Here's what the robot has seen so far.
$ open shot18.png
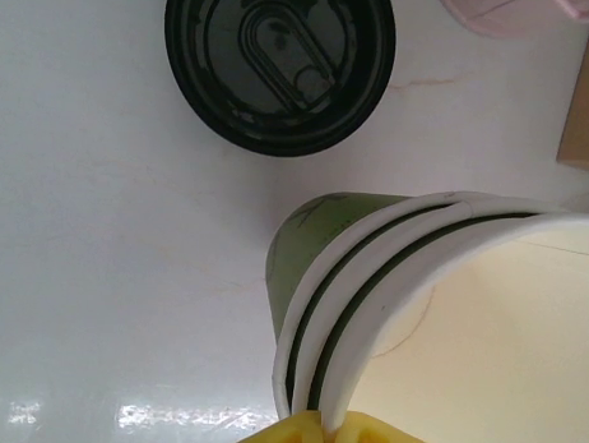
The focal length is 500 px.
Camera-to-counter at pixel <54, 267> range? Roughly 23.4 centimeters from the viewpoint.
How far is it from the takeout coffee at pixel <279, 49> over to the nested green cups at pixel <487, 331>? Close to 14.3 centimeters.
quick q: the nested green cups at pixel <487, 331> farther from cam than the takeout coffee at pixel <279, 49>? Nope.
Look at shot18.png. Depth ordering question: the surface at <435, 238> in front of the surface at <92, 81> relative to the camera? Yep.
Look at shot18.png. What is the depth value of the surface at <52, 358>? Its depth is about 23.9 centimeters.
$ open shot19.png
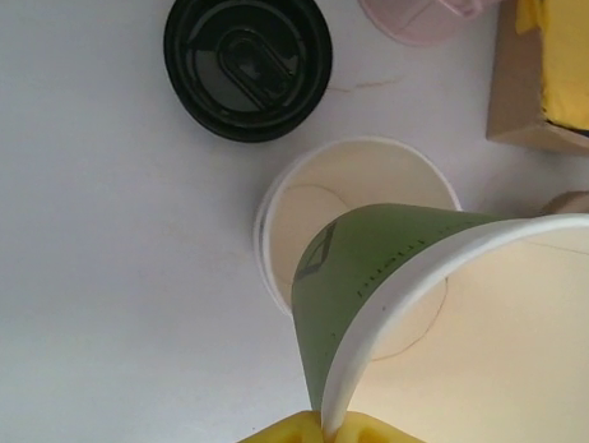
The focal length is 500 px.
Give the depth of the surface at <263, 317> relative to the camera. Its depth is about 32.2 centimeters.
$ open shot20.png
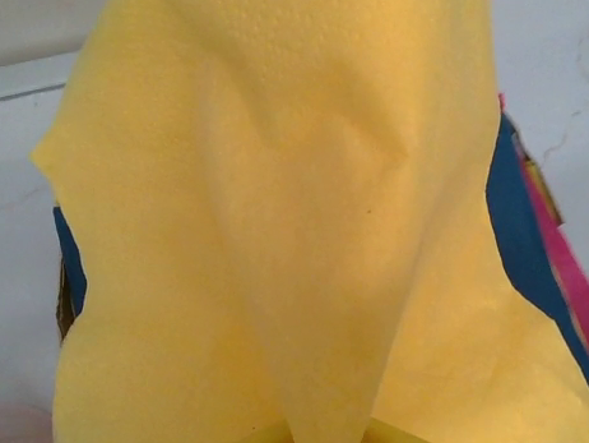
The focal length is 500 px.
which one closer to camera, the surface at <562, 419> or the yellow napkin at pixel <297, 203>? Closer: the yellow napkin at pixel <297, 203>
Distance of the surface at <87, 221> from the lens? 10.3 centimeters or so.
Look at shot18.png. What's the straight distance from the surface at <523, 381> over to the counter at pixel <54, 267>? Estimated: 20.2 centimeters.
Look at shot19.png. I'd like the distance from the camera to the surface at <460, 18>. It's roughly 29.2 centimeters from the lens.
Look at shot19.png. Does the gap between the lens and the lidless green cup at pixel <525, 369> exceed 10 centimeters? Yep.
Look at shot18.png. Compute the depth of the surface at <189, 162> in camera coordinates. It's 24.1 centimeters away.
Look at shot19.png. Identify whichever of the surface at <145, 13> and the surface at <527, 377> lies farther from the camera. The surface at <145, 13>.
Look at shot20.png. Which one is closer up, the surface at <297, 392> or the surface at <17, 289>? The surface at <297, 392>, I think.
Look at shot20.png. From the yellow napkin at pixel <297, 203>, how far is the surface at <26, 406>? Estimated: 21.2 centimeters.
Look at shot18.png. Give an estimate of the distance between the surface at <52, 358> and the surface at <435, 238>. Estimated: 21.2 centimeters.
